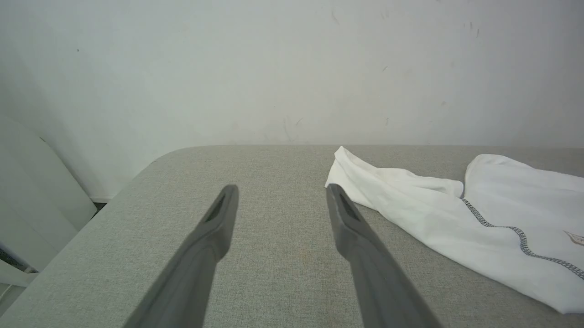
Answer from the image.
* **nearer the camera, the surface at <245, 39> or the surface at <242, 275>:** surface at <242, 275>
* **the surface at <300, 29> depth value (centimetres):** 48
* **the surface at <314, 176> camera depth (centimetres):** 36
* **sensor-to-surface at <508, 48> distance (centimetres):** 45
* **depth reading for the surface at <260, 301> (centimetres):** 21
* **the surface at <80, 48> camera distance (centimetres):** 55
